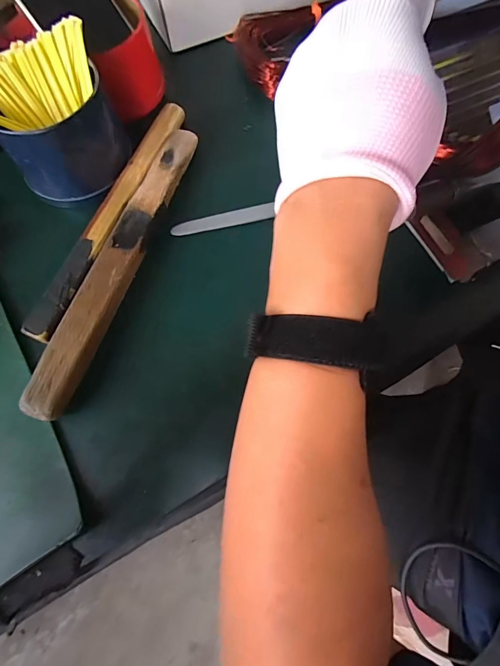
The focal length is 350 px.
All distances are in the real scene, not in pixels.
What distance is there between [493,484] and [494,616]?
10.7 centimetres

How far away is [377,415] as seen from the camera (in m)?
0.389

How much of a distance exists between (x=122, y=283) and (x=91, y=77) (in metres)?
0.174

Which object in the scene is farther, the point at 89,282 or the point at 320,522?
the point at 89,282

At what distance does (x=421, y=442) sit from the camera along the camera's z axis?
0.369 meters

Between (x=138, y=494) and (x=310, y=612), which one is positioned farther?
(x=138, y=494)

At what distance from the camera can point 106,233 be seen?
29.6 centimetres

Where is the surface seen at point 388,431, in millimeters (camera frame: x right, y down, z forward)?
(149, 107, 382)

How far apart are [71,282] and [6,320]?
0.062m

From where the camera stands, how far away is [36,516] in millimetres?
230

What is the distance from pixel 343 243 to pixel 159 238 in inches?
8.25

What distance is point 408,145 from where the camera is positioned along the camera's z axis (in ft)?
0.516

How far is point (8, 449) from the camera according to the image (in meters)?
0.255

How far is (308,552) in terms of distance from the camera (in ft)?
0.470

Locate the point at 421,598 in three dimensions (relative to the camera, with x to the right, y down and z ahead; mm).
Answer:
(169, 261, 349)

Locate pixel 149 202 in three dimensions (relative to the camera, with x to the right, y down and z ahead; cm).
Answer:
(-8.6, -11.1, 30.0)

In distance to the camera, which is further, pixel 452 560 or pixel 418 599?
pixel 418 599

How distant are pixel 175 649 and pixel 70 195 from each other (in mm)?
985

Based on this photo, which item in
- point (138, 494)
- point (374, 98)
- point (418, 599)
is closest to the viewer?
point (374, 98)

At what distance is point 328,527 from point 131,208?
0.273 metres

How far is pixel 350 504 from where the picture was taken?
0.153m

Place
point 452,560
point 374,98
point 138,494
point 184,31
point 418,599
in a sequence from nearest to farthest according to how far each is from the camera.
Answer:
point 374,98
point 138,494
point 452,560
point 418,599
point 184,31

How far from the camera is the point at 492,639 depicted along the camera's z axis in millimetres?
305
